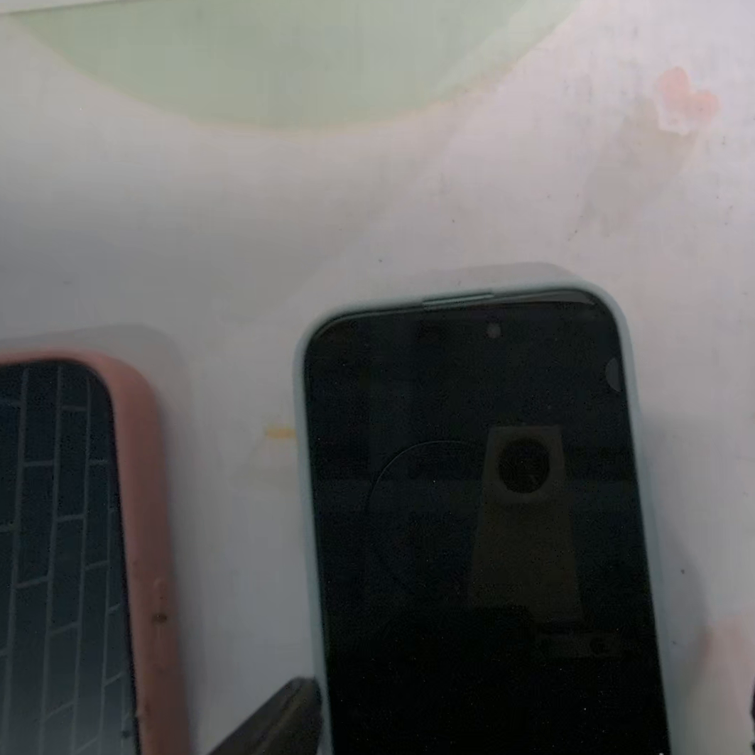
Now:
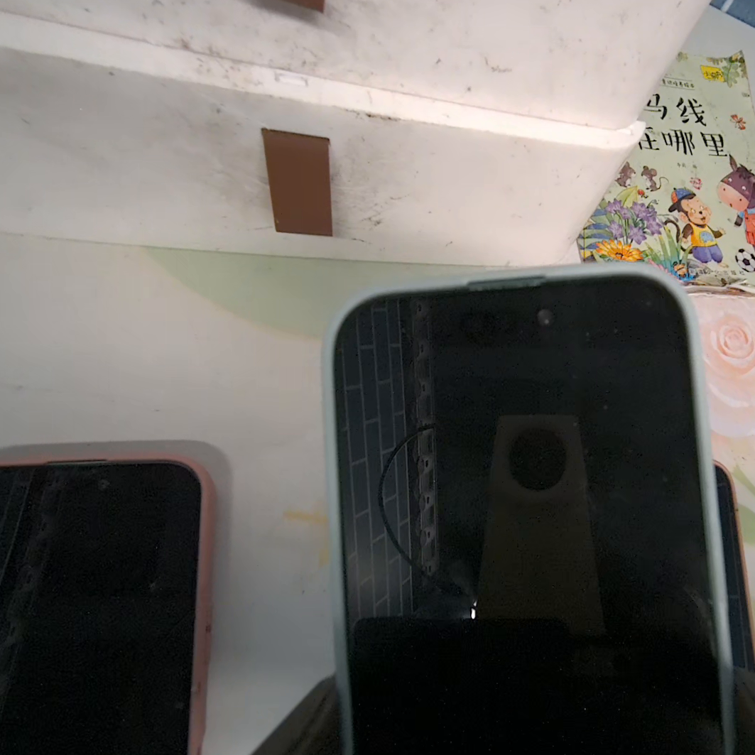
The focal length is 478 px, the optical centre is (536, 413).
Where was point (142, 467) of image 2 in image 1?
[33, 370]
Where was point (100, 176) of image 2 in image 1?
out of view
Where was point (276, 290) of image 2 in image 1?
[214, 54]
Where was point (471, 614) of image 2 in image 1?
moved
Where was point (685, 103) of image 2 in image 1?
out of view
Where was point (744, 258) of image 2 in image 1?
out of view
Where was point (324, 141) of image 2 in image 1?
out of view
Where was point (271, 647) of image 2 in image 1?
[267, 635]
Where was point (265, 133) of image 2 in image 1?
out of view
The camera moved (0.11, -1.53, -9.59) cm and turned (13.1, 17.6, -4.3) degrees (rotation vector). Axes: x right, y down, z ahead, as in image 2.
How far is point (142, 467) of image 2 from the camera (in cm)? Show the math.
Same point in image 1: (33, 370)
Lens distortion: small
With the camera's turn undone = (33, 370) rotated by (-13.1, -17.6, 4.3) degrees = (-435, 421)
Shift in x = -435 - 142 = -577 px
Pixels from centre = -435 - 536 = -971 px
Depth = (focal length * move right - pixels from centre * move ahead) / shift = (478 * 0.11 - (-971) * (-9.59)) / (-577) = (52.58 - 9311.89) / (-577) = -9259.31 / (-577) = 16.0 cm
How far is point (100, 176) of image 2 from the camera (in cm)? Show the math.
Same point in image 1: out of view, so can't triangulate
Estimated depth ≈ 15.7 cm
